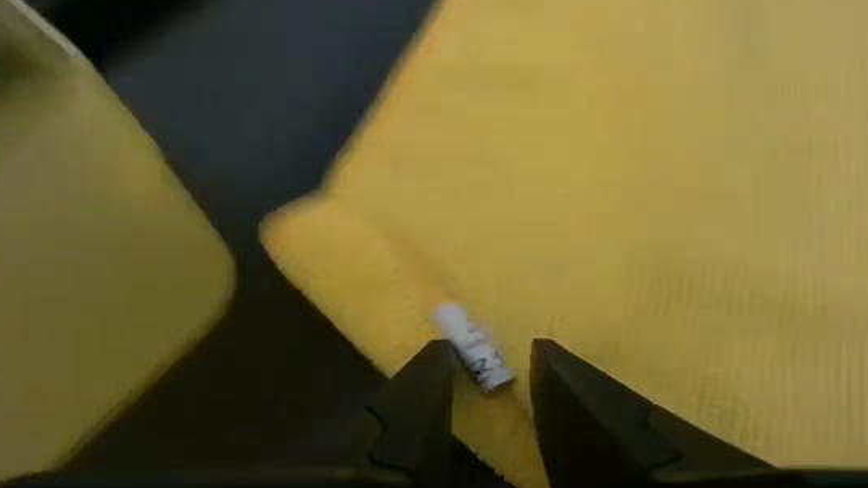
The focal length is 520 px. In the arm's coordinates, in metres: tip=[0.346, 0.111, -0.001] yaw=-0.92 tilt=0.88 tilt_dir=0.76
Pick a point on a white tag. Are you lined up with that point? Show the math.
White tag: pixel (474, 348)
Spot straight below the gripper: (495, 375)
Offset right in the image ≈ -0.005 m
Offset up in the image ≈ 0.007 m
Image right, in the arm's axes = (cos(yaw), sin(yaw)) = (cos(-0.92), sin(-0.92)) = (0.606, -0.796)
Image up, in the arm's axes = (-sin(yaw), cos(yaw)) = (0.796, 0.606)
Move = offset right · image right + offset up · image up = -0.005 · (0.606, -0.796) + 0.007 · (0.796, 0.606) = (0.003, 0.008) m
Target = tip + move = (0.346, 0.111) + (0.003, 0.008) = (0.349, 0.119) m
Distance to move = √(0.003² + 0.008²) = 0.009 m
Lined up (within 0.02 m)? 0.009 < 0.02, so yes
